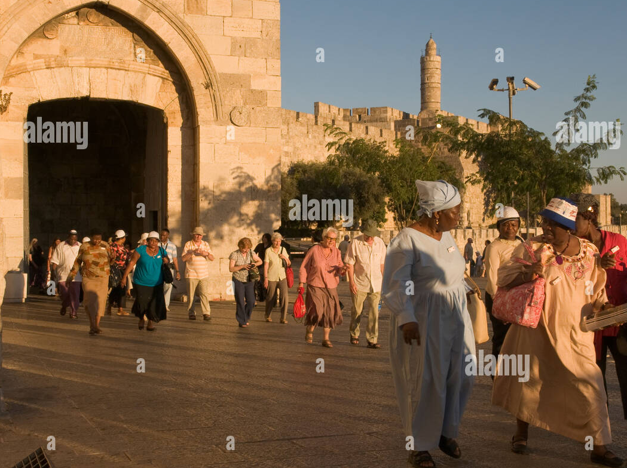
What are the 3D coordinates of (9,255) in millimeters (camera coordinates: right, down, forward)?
(-5289, 380, 14959)

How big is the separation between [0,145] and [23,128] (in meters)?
0.50

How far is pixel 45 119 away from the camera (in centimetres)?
2142

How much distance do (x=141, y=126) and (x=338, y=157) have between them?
19.0 metres

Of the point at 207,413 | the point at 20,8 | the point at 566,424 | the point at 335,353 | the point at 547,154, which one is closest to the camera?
the point at 566,424

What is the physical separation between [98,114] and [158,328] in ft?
36.4

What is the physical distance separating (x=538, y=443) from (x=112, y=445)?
266cm

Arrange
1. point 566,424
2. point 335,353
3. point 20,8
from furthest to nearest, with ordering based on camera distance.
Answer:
point 20,8, point 335,353, point 566,424

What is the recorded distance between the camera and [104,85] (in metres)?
15.3

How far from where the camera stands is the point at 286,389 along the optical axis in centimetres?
719

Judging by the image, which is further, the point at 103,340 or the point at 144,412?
the point at 103,340

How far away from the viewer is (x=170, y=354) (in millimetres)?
9312

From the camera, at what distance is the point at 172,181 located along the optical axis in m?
16.0

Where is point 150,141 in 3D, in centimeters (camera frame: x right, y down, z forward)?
(-353, -200, 1857)

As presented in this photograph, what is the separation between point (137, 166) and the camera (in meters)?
20.8

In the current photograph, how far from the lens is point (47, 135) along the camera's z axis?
69.5 feet

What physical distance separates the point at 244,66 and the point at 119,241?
13.2 feet

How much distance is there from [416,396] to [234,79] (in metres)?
11.6

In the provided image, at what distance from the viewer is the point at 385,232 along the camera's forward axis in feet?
114

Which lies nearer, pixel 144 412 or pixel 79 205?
pixel 144 412

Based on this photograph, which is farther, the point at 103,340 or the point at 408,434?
the point at 103,340

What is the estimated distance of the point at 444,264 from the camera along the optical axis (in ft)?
16.7

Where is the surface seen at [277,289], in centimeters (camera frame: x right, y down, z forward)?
(-56, 86, 1316)
